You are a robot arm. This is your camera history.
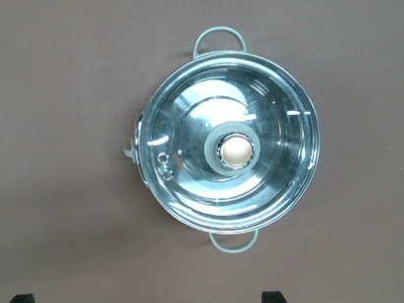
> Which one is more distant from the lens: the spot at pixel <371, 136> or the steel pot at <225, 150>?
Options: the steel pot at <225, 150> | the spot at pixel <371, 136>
the spot at pixel <371, 136>
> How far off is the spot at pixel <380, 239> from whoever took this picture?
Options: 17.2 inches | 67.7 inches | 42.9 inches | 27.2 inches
27.2 inches
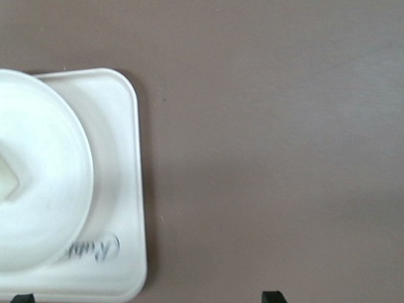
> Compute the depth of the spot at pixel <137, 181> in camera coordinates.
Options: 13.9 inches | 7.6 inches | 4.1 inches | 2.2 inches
13.9 inches
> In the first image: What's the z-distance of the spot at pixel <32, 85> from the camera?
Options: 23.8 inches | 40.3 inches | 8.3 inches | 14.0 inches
23.8 inches
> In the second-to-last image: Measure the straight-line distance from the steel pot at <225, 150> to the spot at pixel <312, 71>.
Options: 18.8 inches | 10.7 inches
10.7 inches
